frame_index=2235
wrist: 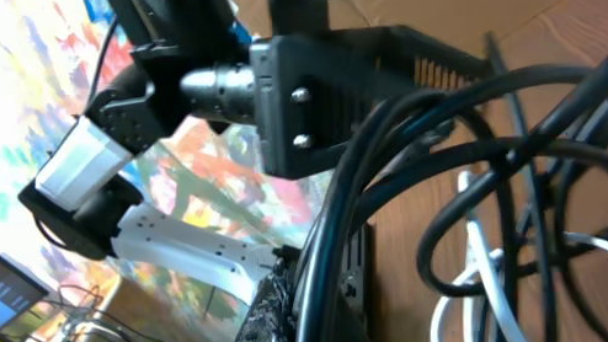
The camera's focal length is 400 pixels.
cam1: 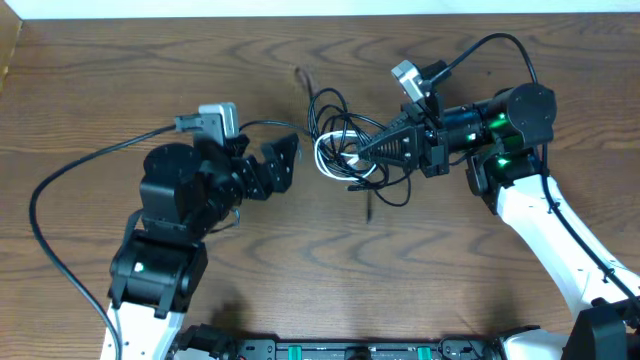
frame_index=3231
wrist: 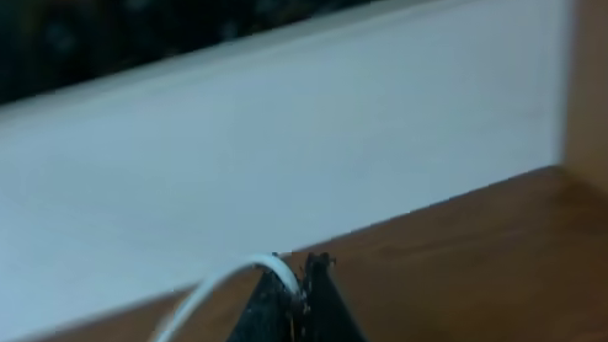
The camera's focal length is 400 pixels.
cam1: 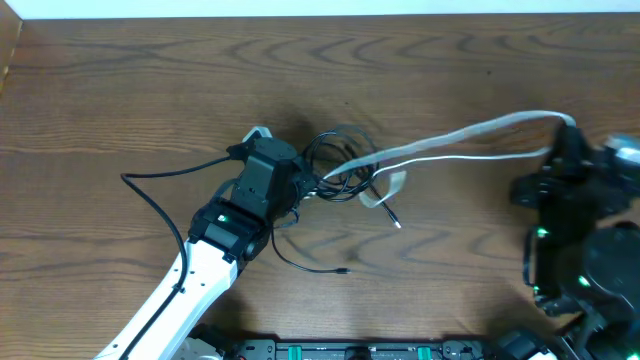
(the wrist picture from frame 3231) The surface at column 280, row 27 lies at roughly 58.7 centimeters from the camera.
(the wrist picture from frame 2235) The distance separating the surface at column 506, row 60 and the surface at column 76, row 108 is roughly 106.4 centimeters.
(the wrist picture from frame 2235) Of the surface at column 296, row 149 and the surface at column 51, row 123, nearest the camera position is the surface at column 296, row 149.
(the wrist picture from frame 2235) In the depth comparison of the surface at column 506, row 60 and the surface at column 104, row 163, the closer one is the surface at column 104, row 163.
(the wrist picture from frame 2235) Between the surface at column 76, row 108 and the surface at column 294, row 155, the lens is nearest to the surface at column 294, row 155.
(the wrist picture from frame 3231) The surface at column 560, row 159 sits 78.3 centimeters from the camera.
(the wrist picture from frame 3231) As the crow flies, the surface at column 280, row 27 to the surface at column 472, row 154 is 40.9 centimeters.
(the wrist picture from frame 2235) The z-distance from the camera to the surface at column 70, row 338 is 138.3 centimeters.
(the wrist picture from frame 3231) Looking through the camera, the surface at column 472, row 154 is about 72.8 centimeters away.
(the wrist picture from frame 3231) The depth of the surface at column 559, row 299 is 55.1 centimeters.
